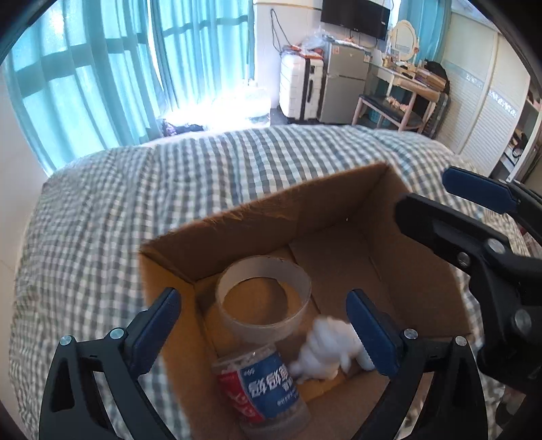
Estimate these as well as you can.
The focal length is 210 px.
**Question:** Pick the farther one: the spot at pixel (245,255) or the spot at pixel (341,354).
**Answer:** The spot at pixel (245,255).

**Question:** Find the distance between the spot at pixel (371,224) and the camera.
**Answer:** 0.200 m.

**Question:** What's the distance between the spot at pixel (215,60) and the spot at pixel (341,354)?
**Answer:** 2.083 m.

**Question:** Tell me whether the spot at pixel (118,380) is closer to the camera than the spot at pixel (146,183).
**Answer:** Yes.

**Question:** how far is it the spot at pixel (245,255) to the spot at pixel (369,264)
**Answer:** 0.140 m.

**Question:** Say which is nearer to the lens: the spot at pixel (369,264) or the spot at pixel (215,60).
**Answer:** The spot at pixel (369,264).

**Question:** Next, the distance between the spot at pixel (146,183) and the spot at pixel (118,380).
**Answer:** 0.313 m.

